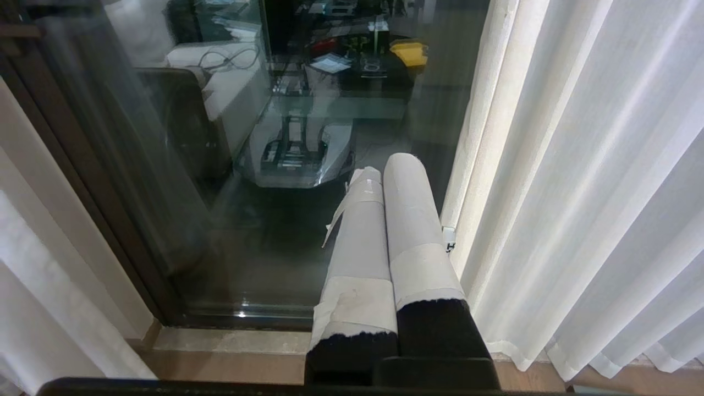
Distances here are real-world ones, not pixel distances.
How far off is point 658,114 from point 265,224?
0.845 metres

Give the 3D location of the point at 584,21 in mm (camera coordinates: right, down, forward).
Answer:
(297, -234, 447)

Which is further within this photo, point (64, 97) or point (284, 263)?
point (284, 263)

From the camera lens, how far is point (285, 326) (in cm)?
120.2

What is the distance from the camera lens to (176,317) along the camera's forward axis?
1.182 m

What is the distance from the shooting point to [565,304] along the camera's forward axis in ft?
2.900

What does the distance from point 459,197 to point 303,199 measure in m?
0.421

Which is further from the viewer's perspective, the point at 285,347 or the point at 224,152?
the point at 285,347

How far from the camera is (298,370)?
111.2cm

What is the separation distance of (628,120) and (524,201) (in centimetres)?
21.9

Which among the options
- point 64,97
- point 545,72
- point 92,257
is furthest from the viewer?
point 92,257

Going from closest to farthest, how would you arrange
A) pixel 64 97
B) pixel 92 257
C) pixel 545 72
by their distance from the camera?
pixel 545 72 → pixel 64 97 → pixel 92 257

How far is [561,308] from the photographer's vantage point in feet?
2.945

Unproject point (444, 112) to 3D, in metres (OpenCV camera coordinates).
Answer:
(0.176, -0.177, 0.693)

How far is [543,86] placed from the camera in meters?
0.521

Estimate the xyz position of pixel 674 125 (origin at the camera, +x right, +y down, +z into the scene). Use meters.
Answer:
(0.519, -0.125, 0.563)

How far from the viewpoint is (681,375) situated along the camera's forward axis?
3.914 feet

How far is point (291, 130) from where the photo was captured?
0.744 m

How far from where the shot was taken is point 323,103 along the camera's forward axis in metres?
0.697

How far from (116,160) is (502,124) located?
2.674 ft

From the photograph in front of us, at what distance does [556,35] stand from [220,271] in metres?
1.010

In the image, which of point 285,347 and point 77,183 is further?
point 285,347

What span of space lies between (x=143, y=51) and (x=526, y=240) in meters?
0.868
